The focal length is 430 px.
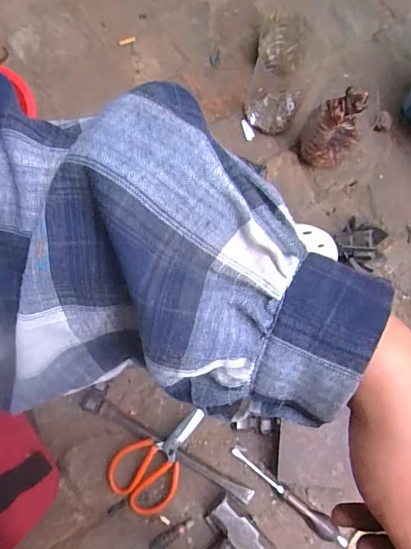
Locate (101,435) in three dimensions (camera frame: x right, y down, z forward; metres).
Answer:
(-0.166, 0.256, 0.683)

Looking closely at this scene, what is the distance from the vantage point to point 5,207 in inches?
7.92

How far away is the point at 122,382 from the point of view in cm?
71.3

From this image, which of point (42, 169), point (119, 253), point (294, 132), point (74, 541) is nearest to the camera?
point (119, 253)

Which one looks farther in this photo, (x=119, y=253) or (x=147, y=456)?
(x=147, y=456)

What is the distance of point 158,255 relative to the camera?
0.572ft

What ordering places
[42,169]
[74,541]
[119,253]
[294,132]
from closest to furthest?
[119,253] < [42,169] < [74,541] < [294,132]

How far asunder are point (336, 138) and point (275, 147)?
12.1 cm

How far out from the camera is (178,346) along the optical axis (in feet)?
0.581

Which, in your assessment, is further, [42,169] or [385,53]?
[385,53]

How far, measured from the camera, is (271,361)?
18.7 centimetres

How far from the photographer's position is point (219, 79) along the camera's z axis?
848 millimetres

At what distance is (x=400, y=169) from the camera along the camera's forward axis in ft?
2.653

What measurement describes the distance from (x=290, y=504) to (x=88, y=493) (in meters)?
0.311

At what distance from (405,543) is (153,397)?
0.558 meters

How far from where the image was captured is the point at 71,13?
0.852m

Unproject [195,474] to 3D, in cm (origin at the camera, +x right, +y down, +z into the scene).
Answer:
(-1.5, 31.1, 66.8)

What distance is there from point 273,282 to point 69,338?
117mm

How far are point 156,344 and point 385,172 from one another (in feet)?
2.439

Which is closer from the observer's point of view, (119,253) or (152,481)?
(119,253)

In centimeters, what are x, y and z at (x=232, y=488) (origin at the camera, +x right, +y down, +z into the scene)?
(4.1, 32.9, 66.2)

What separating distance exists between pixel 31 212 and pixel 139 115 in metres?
0.064

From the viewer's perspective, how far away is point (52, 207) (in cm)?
18.7
